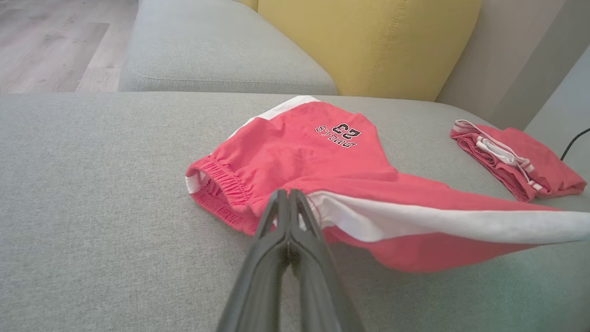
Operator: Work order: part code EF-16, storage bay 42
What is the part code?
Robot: EF-16
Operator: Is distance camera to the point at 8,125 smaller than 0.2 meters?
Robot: no
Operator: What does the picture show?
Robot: The picture shows a gripper over a red and white garment on a grey sofa, with a folded red item nearby.
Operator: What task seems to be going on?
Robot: A gripper seems to be handling or folding clothes on a sofa.
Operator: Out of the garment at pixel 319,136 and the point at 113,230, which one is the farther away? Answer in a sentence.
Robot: Between the garment at pixel 319,136 and the point at 113,230, the object deeper in the scene is the garment at pixel 319,136.
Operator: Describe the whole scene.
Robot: A red garment with white stripes and a dark printed design lies on a light grey sofa, with a gripper reaching toward it. Another red and white item sits folded to the right, near a dark cord. A yellow backrest and part of a light wood-look floor are visible behind.
